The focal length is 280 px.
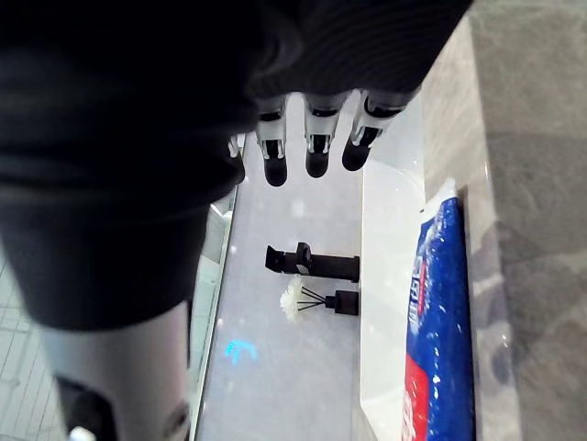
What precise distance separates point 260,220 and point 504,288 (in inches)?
25.12

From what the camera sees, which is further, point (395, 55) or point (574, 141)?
point (574, 141)

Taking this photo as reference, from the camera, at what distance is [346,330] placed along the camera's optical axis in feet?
2.075

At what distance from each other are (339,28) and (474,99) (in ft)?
0.474

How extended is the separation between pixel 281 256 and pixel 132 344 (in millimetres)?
566

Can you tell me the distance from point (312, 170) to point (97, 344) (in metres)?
0.145

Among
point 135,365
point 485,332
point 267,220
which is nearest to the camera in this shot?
point 135,365

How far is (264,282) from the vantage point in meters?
0.689

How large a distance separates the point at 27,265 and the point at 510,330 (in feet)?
0.550

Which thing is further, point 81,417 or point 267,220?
point 267,220

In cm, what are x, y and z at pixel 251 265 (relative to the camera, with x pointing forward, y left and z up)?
(70.5, 8.9, -9.0)

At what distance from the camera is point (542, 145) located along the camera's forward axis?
146 mm

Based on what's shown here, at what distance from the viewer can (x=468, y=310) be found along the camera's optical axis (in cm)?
13.2

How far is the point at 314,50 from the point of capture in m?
0.067

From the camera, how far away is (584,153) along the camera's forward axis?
5.58 inches

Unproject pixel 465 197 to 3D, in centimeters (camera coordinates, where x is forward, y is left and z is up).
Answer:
(15.9, -10.3, 1.9)

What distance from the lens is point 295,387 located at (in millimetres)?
607

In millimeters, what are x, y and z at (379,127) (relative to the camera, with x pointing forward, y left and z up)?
(130, -43, 48)

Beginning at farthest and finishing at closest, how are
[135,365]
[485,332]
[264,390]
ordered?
[264,390], [485,332], [135,365]

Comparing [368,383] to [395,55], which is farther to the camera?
[368,383]

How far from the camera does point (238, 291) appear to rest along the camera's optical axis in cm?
68.9

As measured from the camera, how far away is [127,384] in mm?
67
